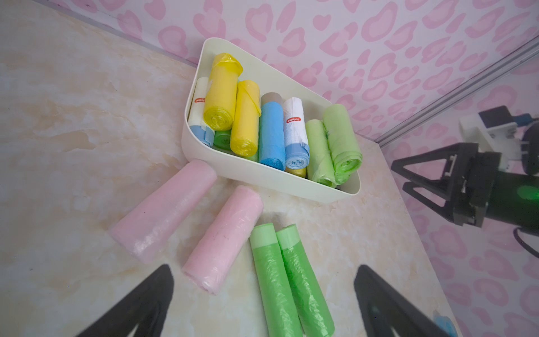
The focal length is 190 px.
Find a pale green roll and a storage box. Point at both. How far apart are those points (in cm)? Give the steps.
Pale green roll: pixel (347, 157), depth: about 32.6 cm
Storage box: pixel (234, 167), depth: about 28.0 cm
Offset in the image plane: about 18.8 cm
Depth offset = 32.6 - 28.0 = 4.6 cm
Distance = sqrt(offset in the image plane^2 + depth offset^2) = sqrt(18.8^2 + 4.6^2) = 19.4 cm
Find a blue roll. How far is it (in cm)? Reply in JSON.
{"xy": [272, 155], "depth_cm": 29.1}
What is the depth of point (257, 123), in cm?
30.9
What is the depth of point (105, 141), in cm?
25.7
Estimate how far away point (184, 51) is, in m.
0.412
